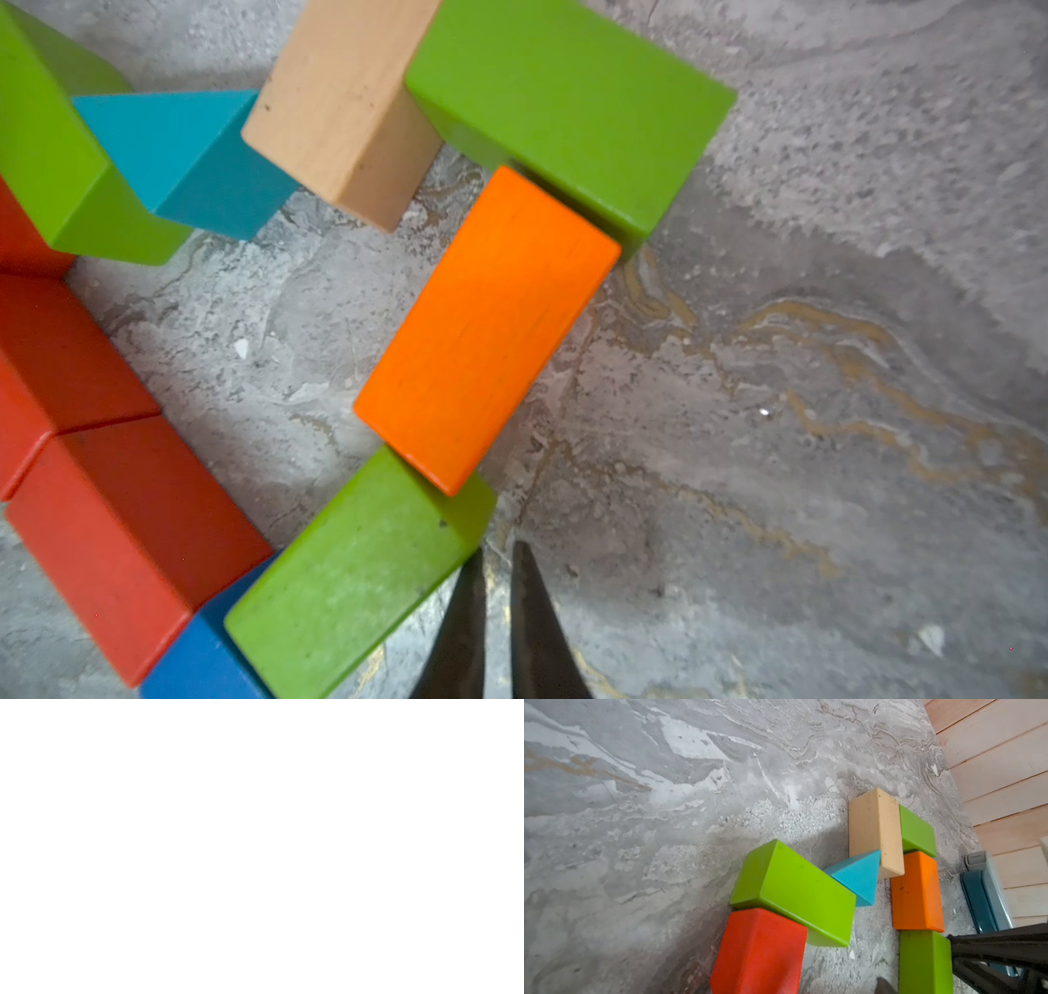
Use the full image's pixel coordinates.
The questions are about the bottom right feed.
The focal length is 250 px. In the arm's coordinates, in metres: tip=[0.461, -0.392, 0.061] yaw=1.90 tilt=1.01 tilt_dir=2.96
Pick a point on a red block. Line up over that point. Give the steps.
Red block: pixel (760, 976)
Where the gripper would land: (782, 988)
Gap right in the picture ≈ -0.011 m
Gap up in the picture ≈ 0.005 m
Picture right, in the arm's axes = (cos(yaw), sin(yaw)) = (cos(1.90), sin(1.90)) = (-0.323, 0.946)
Picture up, in the arm's axes = (-sin(yaw), cos(yaw)) = (-0.946, -0.323)
Move = gap right * picture right + gap up * picture up = -0.011 * (-0.323, 0.946) + 0.005 * (-0.946, -0.323) = (-0.001, -0.012) m
New position = tip + move = (0.461, -0.392) + (-0.001, -0.012) = (0.460, -0.404) m
Distance to move = sqrt((-0.001)^2 + (-0.012)^2) = 0.012 m
Lined up to begin with (within 0.02 m)? 0.012 < 0.02, so yes
